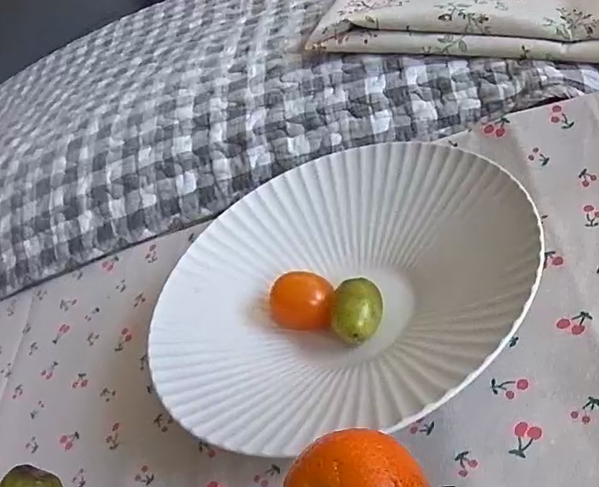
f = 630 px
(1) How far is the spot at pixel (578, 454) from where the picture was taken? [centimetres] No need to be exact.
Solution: 24 cm
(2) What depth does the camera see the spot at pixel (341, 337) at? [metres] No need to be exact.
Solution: 0.33 m
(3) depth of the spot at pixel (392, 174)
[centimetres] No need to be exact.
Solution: 38 cm
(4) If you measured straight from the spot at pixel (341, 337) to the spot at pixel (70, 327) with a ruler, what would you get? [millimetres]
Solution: 244 mm
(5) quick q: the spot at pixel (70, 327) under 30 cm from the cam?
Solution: no
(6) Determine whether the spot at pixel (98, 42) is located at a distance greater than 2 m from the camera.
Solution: no
